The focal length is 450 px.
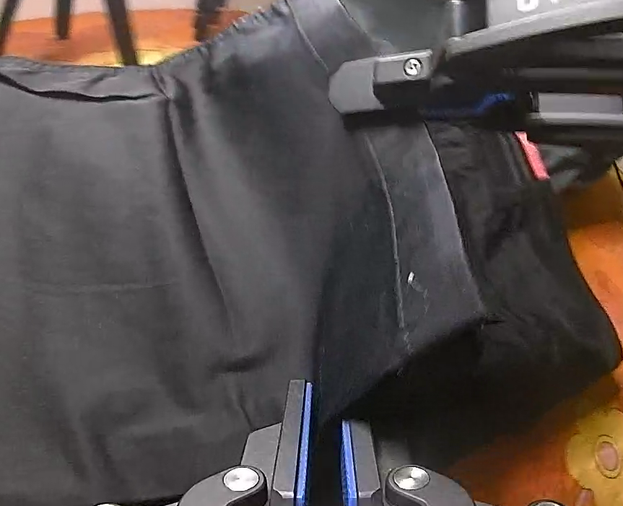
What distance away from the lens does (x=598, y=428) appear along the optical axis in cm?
19.3

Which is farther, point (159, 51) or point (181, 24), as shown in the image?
point (181, 24)

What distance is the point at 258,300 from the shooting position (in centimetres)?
15.0

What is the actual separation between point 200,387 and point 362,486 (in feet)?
0.252

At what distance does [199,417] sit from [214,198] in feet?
0.281

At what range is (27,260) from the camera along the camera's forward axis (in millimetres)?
138

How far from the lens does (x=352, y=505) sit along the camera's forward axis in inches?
2.72

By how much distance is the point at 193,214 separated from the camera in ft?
0.562

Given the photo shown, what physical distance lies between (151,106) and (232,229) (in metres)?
0.087

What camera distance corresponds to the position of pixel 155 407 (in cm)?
12.8

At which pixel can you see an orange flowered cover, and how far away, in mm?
(608, 448), 185 mm

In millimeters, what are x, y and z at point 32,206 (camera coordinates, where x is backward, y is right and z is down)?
(-151, -111, -20)

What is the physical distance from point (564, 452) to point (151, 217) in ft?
0.720

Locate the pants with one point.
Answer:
[103, 246]

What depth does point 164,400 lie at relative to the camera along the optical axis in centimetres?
13.0

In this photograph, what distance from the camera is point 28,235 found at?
0.143m

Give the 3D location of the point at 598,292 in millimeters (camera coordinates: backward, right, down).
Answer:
(-279, 214, 27)

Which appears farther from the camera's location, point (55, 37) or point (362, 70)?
point (55, 37)
